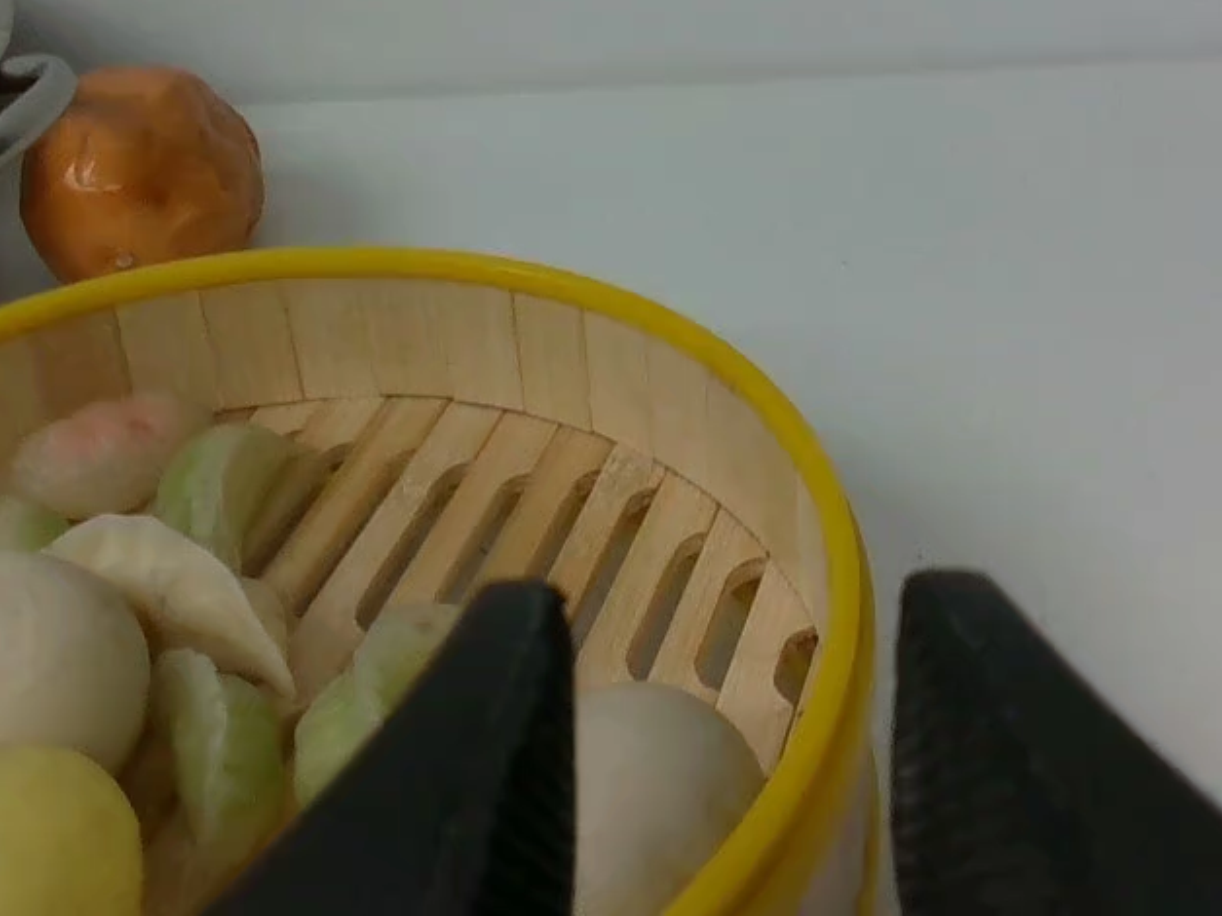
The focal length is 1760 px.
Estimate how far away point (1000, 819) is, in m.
0.09
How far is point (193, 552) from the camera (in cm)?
32.7
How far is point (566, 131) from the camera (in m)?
0.55
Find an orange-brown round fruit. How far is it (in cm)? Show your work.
Pixel: (145, 166)
Edge pixels: (21, 187), (259, 141)
Size in pixels = √((259 − 21)² + (187 − 141)²) = 242 px
Physical size ≈ 6.3 cm
Depth = focal length × physical size / size in pixels = 1760 × 6.3 / 242 = 45.8 cm
